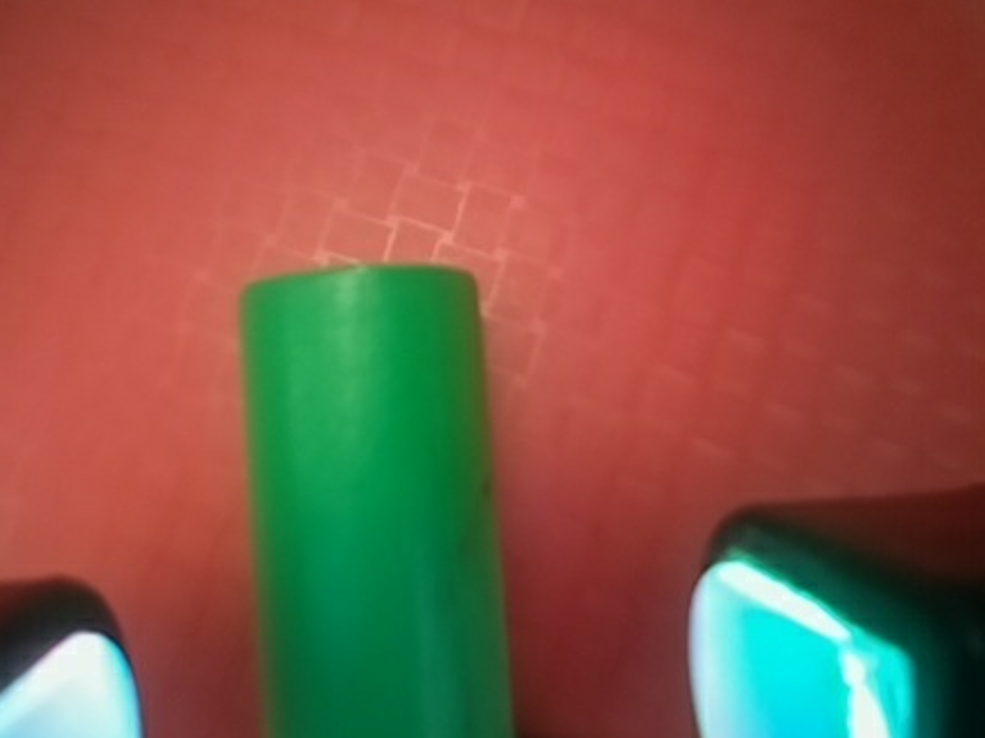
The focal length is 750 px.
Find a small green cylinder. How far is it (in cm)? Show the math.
Location: (378, 563)
Edges: (255, 572), (497, 558)
Span in the image = √((497 − 255)² + (572 − 558)²) = 242 px
True span ≈ 2.8 cm
Distance from the camera = focal length × true span ÷ span in the image = 750 × 2.8 ÷ 242 = 8.7 cm
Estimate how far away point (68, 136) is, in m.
0.115
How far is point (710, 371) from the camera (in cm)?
10.7
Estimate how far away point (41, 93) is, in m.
0.116
